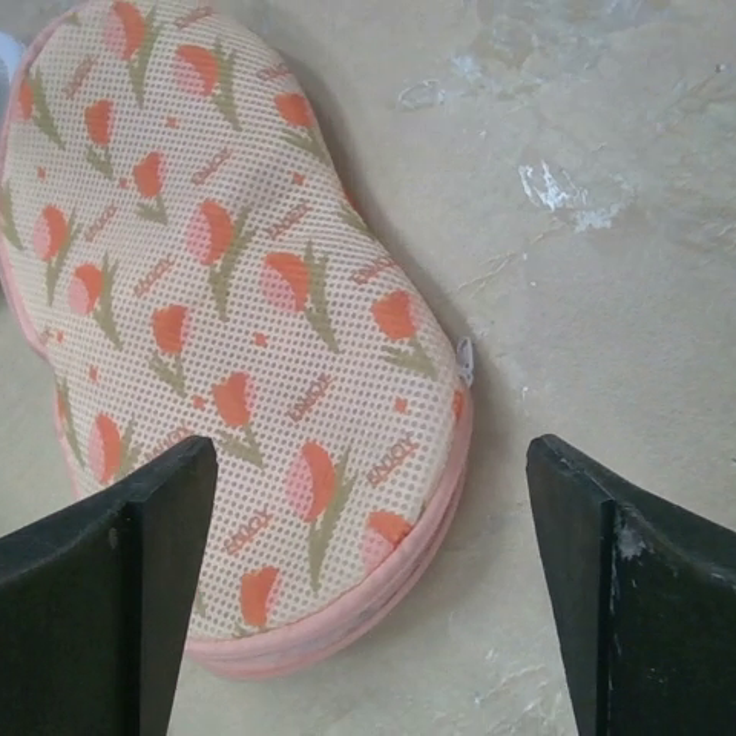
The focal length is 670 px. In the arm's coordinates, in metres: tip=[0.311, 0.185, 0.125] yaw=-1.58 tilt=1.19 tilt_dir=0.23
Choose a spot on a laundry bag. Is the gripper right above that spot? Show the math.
Laundry bag: pixel (227, 321)
Where the gripper would land: (527, 480)
Error right in the image: about -0.110 m
Error up in the image: about 0.067 m
Image right, in the arm's axes = (cos(yaw), sin(yaw)) = (cos(-1.58), sin(-1.58)) = (-0.009, -1.000)
Image up, in the arm's axes = (-sin(yaw), cos(yaw)) = (1.000, -0.009)
Move = error right * image right + error up * image up = -0.110 * (-0.009, -1.000) + 0.067 * (1.000, -0.009) = (0.068, 0.109) m
Goal = tip + move = (0.311, 0.185) + (0.068, 0.109) = (0.379, 0.294) m
Distance to move = sqrt(0.068^2 + 0.109^2) = 0.128 m
Lined up (within 0.02 m)? 0.128 >= 0.02, so no
